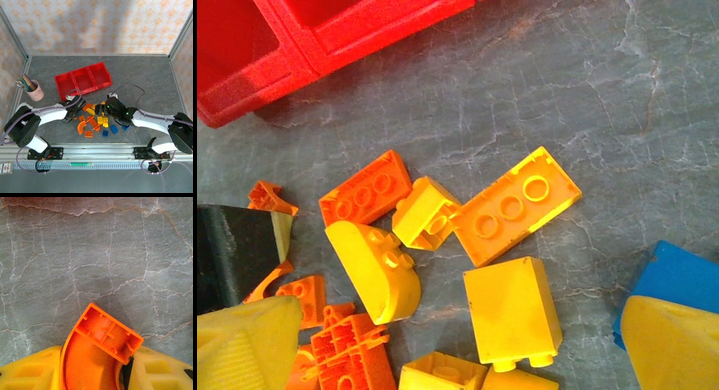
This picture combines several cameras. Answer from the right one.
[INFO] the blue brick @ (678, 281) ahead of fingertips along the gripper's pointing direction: 0.7 inches
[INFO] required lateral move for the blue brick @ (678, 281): right
